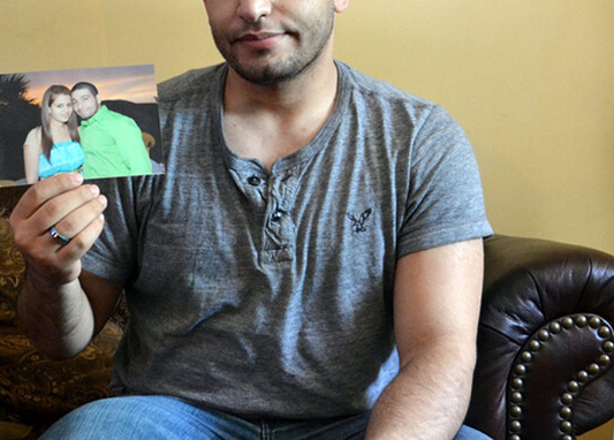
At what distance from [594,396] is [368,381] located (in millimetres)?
308

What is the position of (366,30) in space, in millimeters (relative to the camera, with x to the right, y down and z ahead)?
(129, -408, 2076)

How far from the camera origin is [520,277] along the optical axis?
134 centimetres

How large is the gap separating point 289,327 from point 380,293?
0.13 metres

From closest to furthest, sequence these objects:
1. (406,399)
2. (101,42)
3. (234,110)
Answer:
1. (406,399)
2. (234,110)
3. (101,42)

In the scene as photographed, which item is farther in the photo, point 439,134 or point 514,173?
point 514,173

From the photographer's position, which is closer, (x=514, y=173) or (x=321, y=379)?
(x=321, y=379)

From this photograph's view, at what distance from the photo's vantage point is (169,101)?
140 centimetres

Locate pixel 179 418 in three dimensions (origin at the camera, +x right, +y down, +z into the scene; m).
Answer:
(-0.16, 0.25, 1.22)

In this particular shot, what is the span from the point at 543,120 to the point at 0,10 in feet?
3.88

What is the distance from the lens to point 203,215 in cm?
131

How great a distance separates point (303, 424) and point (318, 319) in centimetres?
14

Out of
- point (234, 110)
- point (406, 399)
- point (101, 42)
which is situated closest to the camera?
point (406, 399)

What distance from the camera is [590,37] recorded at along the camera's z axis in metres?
2.09

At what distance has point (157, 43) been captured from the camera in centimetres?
204

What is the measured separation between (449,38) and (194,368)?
110cm

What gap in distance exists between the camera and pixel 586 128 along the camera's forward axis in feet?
6.90

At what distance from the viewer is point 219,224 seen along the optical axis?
130cm

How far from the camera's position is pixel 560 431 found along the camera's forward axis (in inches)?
51.9

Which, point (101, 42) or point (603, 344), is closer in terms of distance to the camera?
point (603, 344)

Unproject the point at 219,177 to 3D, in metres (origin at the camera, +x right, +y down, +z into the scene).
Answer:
(-0.12, -0.06, 1.33)

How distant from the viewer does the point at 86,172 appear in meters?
1.15

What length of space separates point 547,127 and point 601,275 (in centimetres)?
83
